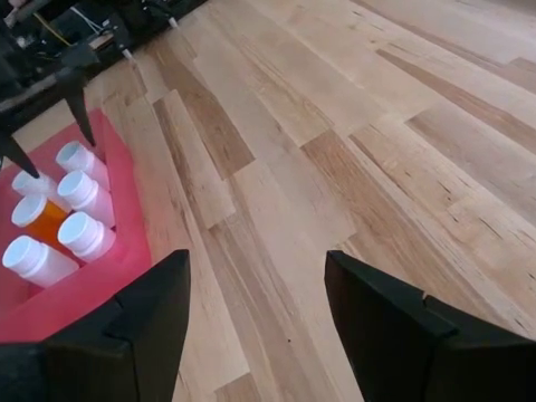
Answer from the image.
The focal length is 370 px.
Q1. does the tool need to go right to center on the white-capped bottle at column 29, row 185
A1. No.

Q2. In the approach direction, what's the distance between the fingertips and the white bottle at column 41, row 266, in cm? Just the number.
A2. 22.7

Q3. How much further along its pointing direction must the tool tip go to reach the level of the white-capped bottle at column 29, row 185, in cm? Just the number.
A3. 31.0

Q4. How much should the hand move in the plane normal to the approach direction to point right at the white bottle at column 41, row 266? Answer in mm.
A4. 200 left / 137 down

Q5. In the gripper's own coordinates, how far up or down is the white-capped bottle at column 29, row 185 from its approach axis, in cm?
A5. 7.8 down

